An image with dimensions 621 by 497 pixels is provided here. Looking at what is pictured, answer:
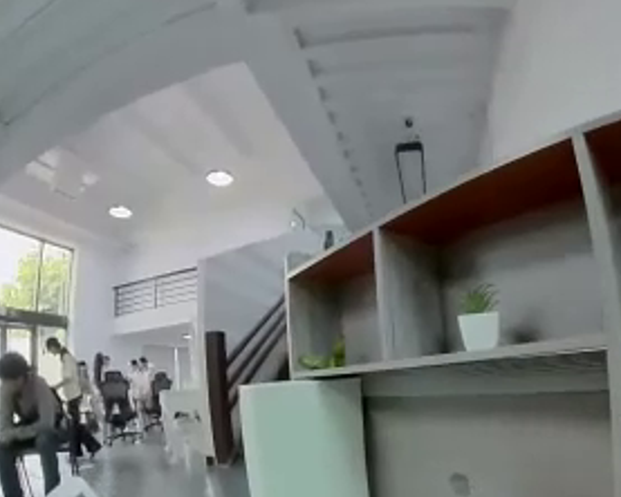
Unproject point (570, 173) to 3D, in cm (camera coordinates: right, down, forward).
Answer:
(28.5, -11.1, 33.0)

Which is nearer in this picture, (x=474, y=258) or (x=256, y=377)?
(x=474, y=258)

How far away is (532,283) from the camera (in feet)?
1.315

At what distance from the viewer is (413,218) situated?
1.603 feet

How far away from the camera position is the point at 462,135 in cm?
258.2

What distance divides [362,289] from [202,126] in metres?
4.493

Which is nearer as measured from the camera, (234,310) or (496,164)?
(496,164)

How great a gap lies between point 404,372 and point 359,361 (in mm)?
164

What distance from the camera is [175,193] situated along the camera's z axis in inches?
249.42

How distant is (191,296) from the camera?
6.378 m

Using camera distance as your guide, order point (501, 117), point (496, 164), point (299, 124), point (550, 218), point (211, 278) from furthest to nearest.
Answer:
point (211, 278), point (299, 124), point (501, 117), point (550, 218), point (496, 164)

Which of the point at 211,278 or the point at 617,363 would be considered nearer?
the point at 617,363

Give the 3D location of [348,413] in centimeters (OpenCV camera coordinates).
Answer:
(5.9, 32.1, 62.9)

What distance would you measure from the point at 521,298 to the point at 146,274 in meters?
6.900

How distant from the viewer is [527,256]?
0.417 metres

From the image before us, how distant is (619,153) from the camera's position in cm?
27.4

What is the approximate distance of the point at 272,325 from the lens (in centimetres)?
453.1

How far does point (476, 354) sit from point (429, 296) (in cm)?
21.2

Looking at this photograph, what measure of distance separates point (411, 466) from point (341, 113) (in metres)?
2.448

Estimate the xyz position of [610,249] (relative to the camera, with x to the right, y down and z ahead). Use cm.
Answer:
(25.7, -1.9, 22.8)

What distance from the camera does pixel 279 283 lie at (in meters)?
5.008

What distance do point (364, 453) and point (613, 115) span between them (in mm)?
705

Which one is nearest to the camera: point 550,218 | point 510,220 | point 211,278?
point 550,218
